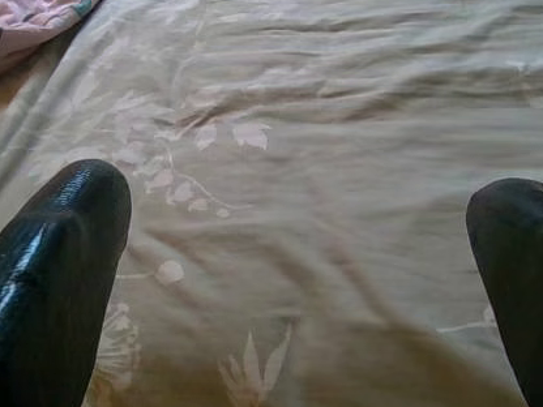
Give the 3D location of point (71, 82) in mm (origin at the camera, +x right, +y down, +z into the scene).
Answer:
(-215, -129, 547)

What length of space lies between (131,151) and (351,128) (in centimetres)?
19.9

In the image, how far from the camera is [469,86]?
45.4cm

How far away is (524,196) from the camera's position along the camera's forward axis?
88mm

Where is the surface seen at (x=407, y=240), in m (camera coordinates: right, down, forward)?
(0.095, 0.026, 0.373)

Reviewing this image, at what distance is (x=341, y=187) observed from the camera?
411 mm

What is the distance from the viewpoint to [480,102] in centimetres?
44.2

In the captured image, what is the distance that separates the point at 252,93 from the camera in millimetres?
494

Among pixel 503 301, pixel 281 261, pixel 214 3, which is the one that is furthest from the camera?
pixel 214 3

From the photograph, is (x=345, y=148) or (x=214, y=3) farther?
(x=214, y=3)

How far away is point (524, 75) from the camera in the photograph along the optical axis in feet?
1.485

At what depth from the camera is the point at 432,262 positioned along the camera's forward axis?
36.0 centimetres

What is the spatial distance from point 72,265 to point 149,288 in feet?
1.048

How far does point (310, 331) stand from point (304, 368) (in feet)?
0.075

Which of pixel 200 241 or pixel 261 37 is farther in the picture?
pixel 261 37

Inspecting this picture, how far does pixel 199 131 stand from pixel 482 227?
39.9 centimetres

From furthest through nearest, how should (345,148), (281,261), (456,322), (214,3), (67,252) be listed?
(214,3) → (345,148) → (281,261) → (456,322) → (67,252)

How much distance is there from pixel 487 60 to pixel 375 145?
0.473ft

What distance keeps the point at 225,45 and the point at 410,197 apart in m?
0.274

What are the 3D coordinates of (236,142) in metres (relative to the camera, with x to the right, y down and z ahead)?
(-0.031, -0.053, 0.458)

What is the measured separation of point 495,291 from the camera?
95 millimetres

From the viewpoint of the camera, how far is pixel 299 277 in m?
0.369

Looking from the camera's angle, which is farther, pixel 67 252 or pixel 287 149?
pixel 287 149
